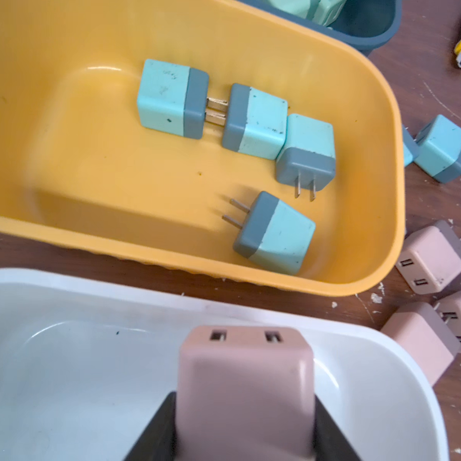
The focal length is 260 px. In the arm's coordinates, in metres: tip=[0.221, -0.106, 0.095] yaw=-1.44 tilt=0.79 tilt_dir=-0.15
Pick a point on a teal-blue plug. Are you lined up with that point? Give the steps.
Teal-blue plug: pixel (446, 145)
Where the gripper would land, going straight down: (238, 396)
Offset right in the picture: about 0.210 m
Offset up in the picture: about 0.174 m
Picture right, in the arm's axes = (cos(yaw), sin(yaw)) = (cos(-1.44), sin(-1.44)) = (0.130, -0.991)
Picture up, in the arm's axes = (-sin(yaw), cos(yaw)) = (0.991, 0.130)
Move = offset right * picture right + offset up * picture up = 0.210 * (0.130, -0.991) + 0.174 * (0.991, 0.130) = (0.200, -0.185) m
New position = tip + move = (0.221, -0.106) + (0.200, -0.185) = (0.421, -0.291) m
Distance to move = sqrt(0.200^2 + (-0.185)^2) = 0.272 m
Lined up (within 0.02 m)? 0.272 >= 0.02, so no
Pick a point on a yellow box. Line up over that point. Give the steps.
Yellow box: pixel (32, 151)
Where the gripper would land, going straight down: (238, 396)
Offset right in the picture: about -0.120 m
Offset up in the picture: about 0.130 m
Picture right, in the arm's axes = (cos(yaw), sin(yaw)) = (cos(-1.44), sin(-1.44)) = (0.130, -0.991)
Picture up, in the arm's axes = (-sin(yaw), cos(yaw)) = (0.991, 0.130)
Move = offset right * picture right + offset up * picture up = -0.120 * (0.130, -0.991) + 0.130 * (0.991, 0.130) = (0.113, 0.136) m
New position = tip + move = (0.221, -0.106) + (0.113, 0.136) = (0.334, 0.030) m
Distance to move = sqrt(0.113^2 + 0.136^2) = 0.177 m
Lined up already (within 0.02 m)? 0.177 >= 0.02, so no
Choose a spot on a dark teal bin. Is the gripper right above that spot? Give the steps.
Dark teal bin: pixel (365, 26)
Where the gripper would land, going straight down: (238, 396)
Offset right in the picture: about 0.130 m
Offset up in the picture: about 0.270 m
Picture right, in the arm's axes = (cos(yaw), sin(yaw)) = (cos(-1.44), sin(-1.44)) = (0.130, -0.991)
Picture up, in the arm's axes = (-sin(yaw), cos(yaw)) = (0.991, 0.130)
Move = offset right * picture right + offset up * picture up = 0.130 * (0.130, -0.991) + 0.270 * (0.991, 0.130) = (0.284, -0.094) m
New position = tip + move = (0.221, -0.106) + (0.284, -0.094) = (0.505, -0.200) m
Distance to move = sqrt(0.284^2 + (-0.094)^2) = 0.299 m
Lined up (within 0.02 m)? 0.299 >= 0.02, so no
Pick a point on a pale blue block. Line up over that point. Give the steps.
Pale blue block: pixel (165, 77)
Where the gripper would land, going straight down: (238, 396)
Offset right in the picture: about -0.040 m
Offset up in the picture: about 0.182 m
Picture right, in the arm's axes = (cos(yaw), sin(yaw)) = (cos(-1.44), sin(-1.44)) = (0.130, -0.991)
Picture up, in the arm's axes = (-sin(yaw), cos(yaw)) = (0.991, 0.130)
Move = offset right * picture right + offset up * picture up = -0.040 * (0.130, -0.991) + 0.182 * (0.991, 0.130) = (0.175, 0.063) m
New position = tip + move = (0.221, -0.106) + (0.175, 0.063) = (0.396, -0.043) m
Distance to move = sqrt(0.175^2 + 0.063^2) = 0.186 m
Lined up already (within 0.02 m)? 0.186 >= 0.02, so no
